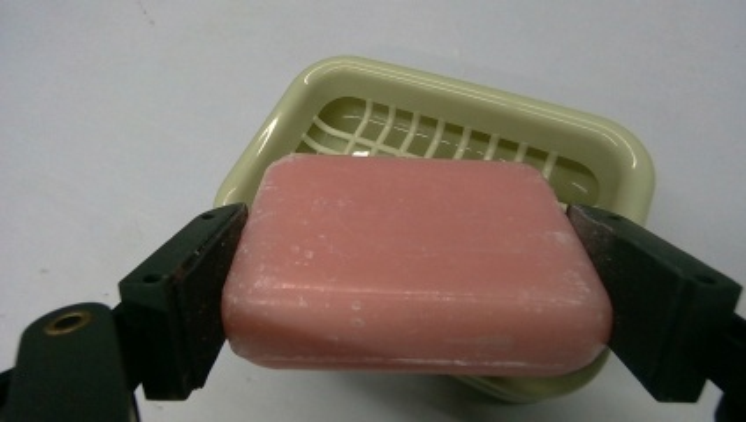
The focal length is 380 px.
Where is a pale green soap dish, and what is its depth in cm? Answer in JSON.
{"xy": [361, 108], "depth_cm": 14.9}
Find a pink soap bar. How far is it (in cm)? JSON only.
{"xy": [412, 268], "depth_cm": 7.0}
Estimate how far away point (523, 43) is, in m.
0.17
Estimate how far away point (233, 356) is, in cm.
13.5
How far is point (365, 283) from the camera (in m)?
0.07
